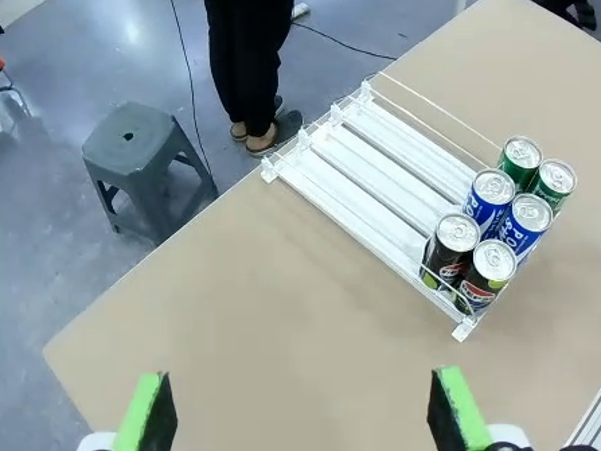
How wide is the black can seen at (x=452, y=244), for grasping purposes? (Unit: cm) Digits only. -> 5.2
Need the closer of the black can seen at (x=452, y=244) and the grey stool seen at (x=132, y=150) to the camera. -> black can
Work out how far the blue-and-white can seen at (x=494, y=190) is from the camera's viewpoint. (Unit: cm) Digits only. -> 53.4
